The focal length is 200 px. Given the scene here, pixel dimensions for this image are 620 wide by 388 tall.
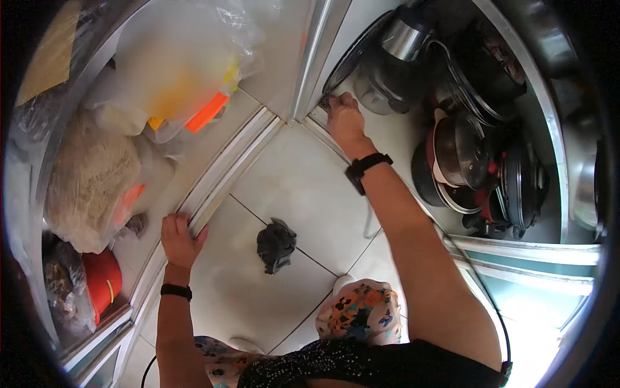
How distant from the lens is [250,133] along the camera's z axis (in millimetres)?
417

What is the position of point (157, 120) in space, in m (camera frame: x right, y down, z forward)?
(-0.233, -0.101, 0.231)

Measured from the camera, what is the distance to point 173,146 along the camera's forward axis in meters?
0.379

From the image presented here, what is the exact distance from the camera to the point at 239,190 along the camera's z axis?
64.3cm

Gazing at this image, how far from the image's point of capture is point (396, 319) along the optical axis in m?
0.238

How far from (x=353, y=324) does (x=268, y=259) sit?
0.352 m

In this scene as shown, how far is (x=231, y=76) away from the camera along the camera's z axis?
0.211 meters

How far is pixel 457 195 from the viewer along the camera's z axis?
40.1 centimetres

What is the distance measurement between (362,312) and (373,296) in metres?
0.033

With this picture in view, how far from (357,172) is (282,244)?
11.82 inches

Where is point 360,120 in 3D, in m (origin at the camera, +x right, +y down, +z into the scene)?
(0.111, -0.137, 0.394)

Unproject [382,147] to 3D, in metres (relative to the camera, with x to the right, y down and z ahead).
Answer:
(0.188, -0.099, 0.476)

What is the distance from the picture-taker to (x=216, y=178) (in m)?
0.396

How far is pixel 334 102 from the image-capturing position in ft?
1.345

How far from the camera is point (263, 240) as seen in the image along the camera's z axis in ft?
1.744
